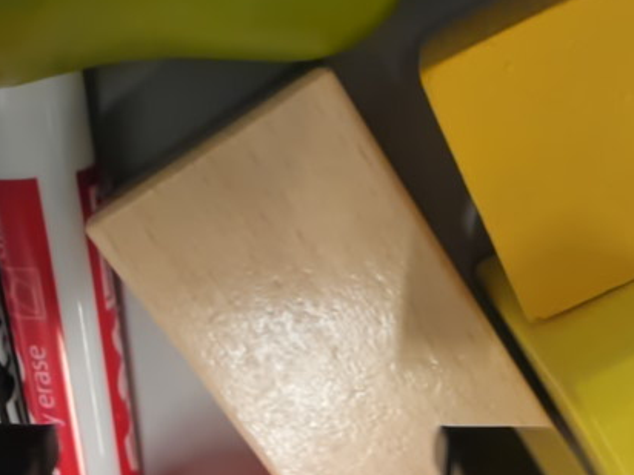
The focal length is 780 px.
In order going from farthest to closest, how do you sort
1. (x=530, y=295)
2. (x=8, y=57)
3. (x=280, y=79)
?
(x=280, y=79) → (x=530, y=295) → (x=8, y=57)

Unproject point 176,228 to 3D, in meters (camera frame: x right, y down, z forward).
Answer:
(-0.022, -0.001, 0.119)

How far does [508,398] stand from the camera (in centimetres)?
12.8

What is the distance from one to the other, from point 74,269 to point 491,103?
70 mm

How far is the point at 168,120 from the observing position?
0.438 ft

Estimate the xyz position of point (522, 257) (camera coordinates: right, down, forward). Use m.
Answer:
(0.029, 0.003, 0.110)

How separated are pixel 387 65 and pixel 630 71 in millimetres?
42

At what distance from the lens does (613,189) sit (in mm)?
108

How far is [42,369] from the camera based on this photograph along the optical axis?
0.426ft

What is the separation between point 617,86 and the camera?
0.339 feet

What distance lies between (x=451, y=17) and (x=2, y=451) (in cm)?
9.4

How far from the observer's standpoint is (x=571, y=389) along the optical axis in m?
0.104

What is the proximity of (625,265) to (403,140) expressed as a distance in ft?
0.141

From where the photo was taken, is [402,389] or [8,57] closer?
[8,57]

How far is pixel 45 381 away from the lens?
0.131 meters

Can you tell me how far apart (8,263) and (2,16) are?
54 mm

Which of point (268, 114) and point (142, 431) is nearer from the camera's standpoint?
point (268, 114)

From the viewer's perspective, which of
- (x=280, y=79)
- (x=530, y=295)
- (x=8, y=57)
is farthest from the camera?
(x=280, y=79)

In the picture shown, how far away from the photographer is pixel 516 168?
0.106 m

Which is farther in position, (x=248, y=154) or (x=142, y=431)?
(x=142, y=431)

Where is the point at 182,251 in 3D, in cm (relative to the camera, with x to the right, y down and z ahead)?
(-2.1, 0.2, 12.0)

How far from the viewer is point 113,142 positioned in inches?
5.27
